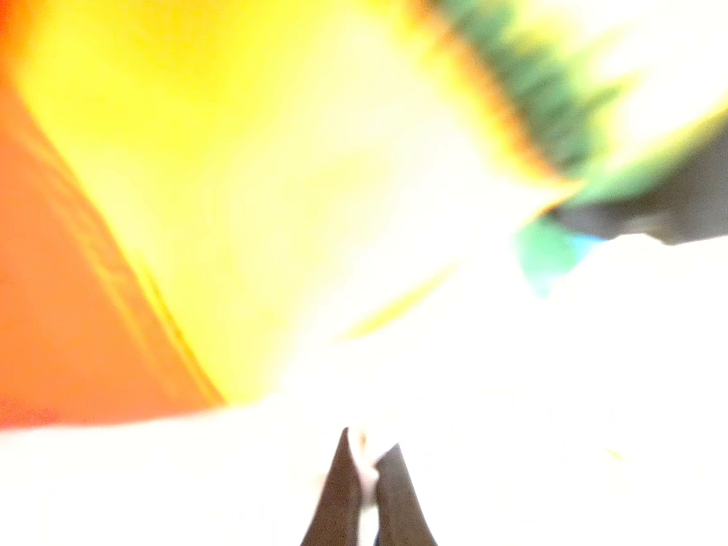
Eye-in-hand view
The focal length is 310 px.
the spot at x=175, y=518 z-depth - 13 centimeters.
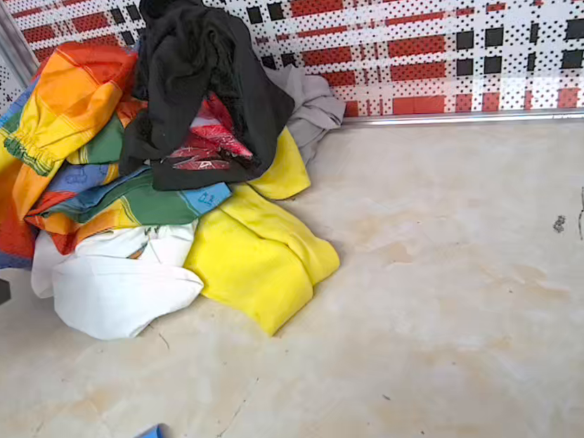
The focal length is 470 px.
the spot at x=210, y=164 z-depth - 47 centimeters.
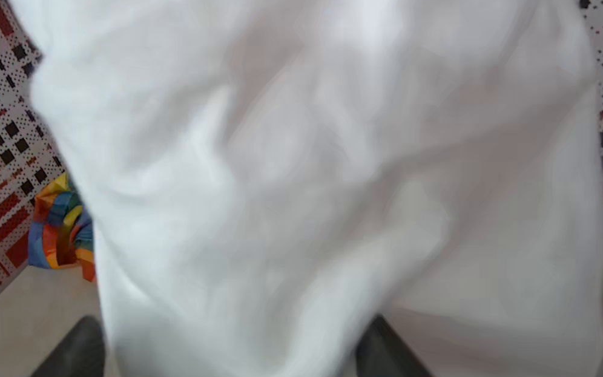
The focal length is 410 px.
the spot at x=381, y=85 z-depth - 7 centimeters.
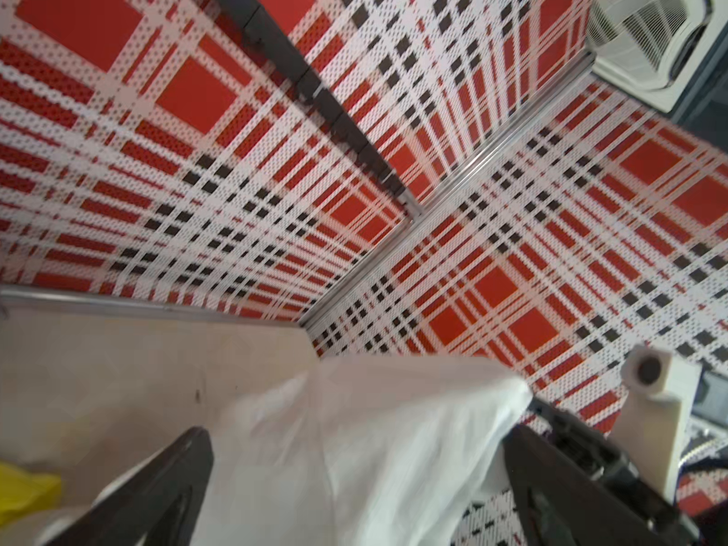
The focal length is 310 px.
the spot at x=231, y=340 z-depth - 64 centimeters.
